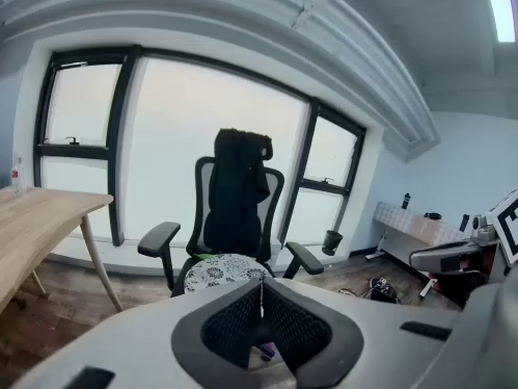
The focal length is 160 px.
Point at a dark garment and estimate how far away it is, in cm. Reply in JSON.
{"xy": [238, 183], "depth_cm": 85.0}
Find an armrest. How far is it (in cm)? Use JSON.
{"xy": [305, 259], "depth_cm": 58.3}
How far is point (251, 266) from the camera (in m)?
0.774
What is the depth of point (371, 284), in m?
1.311
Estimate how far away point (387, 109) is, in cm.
133.4
